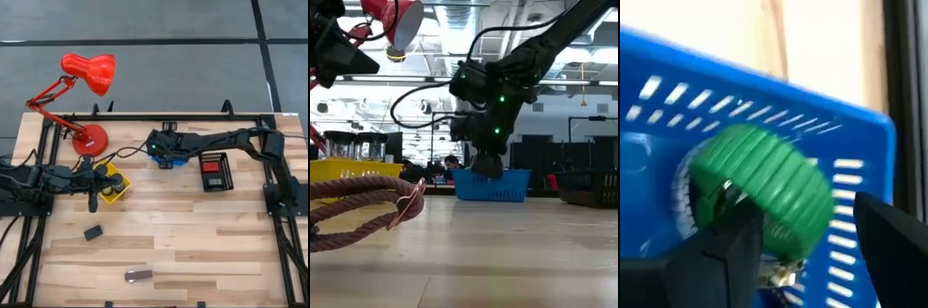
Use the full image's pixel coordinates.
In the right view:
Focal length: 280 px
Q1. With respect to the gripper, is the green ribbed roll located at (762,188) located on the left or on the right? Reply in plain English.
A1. The side of the gripper that the green ribbed roll located at (762,188) is on is the left.

